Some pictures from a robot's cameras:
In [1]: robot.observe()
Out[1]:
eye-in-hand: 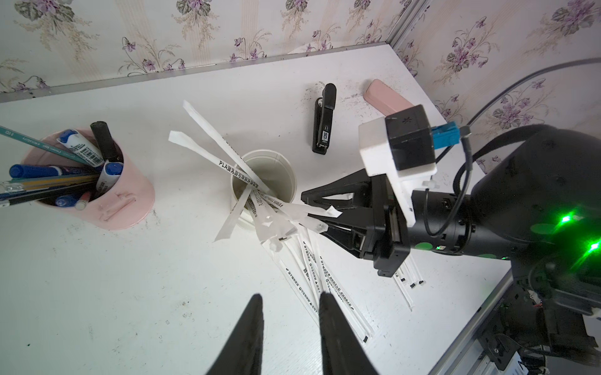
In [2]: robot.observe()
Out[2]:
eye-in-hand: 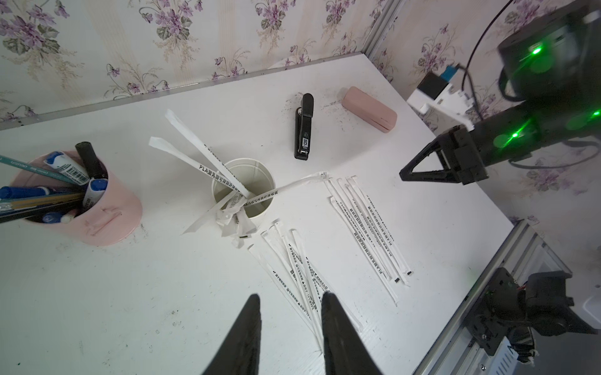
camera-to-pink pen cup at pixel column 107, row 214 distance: 11 in.
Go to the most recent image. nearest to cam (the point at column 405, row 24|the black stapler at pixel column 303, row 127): The black stapler at pixel column 303, row 127.
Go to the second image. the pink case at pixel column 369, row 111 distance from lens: 24 in.
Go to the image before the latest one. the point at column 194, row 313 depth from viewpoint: 12 in.
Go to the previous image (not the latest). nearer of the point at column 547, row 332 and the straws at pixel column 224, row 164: The straws at pixel column 224, row 164.
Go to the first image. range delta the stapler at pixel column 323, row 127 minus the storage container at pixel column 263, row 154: 5 in.
